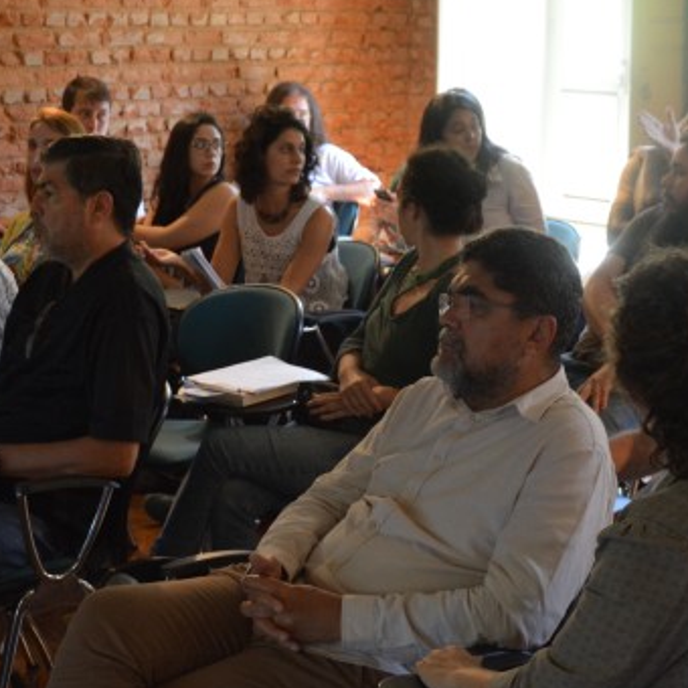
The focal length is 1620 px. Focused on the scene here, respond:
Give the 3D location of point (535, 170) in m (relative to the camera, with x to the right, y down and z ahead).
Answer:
(1.05, -0.95, 8.85)

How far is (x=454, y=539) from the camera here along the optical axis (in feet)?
8.94

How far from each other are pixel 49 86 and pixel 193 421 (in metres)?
3.58

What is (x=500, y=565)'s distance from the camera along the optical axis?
2564 millimetres

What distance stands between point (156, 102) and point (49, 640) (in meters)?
4.61

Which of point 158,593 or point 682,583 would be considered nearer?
point 682,583

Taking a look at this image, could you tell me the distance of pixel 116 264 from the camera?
357 centimetres

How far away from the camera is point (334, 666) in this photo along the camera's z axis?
8.92 feet

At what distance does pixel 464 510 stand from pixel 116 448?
1.02 metres

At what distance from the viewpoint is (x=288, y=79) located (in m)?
8.96

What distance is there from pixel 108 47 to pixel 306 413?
4.43 meters

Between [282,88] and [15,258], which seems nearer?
[15,258]

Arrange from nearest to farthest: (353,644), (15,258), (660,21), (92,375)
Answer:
(353,644) < (92,375) < (15,258) < (660,21)

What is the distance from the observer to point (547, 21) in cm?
892

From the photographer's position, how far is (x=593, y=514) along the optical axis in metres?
2.60

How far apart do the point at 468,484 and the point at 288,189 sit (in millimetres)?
3205

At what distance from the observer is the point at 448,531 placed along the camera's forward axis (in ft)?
8.97

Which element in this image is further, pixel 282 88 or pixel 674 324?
pixel 282 88

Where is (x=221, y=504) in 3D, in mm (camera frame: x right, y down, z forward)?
(-314, 413, 4189)

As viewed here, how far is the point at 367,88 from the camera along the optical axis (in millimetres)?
9286

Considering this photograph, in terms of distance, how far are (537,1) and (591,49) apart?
1.33 ft

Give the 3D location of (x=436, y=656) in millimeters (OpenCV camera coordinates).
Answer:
(133, 451, 2347)

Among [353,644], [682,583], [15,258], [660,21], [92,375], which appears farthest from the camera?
[660,21]
